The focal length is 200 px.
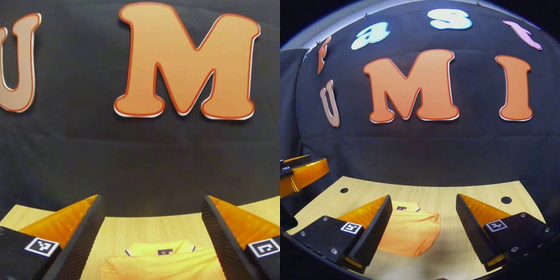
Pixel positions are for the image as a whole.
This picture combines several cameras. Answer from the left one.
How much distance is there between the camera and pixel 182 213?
631mm

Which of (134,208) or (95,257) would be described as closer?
(95,257)

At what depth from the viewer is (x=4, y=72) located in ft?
1.61

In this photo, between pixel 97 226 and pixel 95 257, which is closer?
pixel 97 226

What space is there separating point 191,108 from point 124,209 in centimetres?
43.4

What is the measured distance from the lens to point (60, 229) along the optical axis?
9.7 cm

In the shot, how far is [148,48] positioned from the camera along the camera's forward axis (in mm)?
434

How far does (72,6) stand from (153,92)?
1.265 ft

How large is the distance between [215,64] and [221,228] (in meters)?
0.46

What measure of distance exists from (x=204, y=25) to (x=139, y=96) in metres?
0.28

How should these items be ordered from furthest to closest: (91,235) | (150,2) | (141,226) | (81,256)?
(141,226)
(150,2)
(91,235)
(81,256)

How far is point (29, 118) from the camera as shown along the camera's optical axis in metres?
0.54

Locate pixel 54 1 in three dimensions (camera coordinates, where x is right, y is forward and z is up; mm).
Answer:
(-276, 392, 461)

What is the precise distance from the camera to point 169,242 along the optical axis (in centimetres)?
49.2

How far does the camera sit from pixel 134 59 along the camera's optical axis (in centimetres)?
44.9

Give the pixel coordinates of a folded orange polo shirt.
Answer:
(161, 279)

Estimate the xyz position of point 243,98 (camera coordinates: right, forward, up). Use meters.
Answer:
(0.283, 0.463, 0.124)

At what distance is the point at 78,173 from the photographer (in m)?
0.59
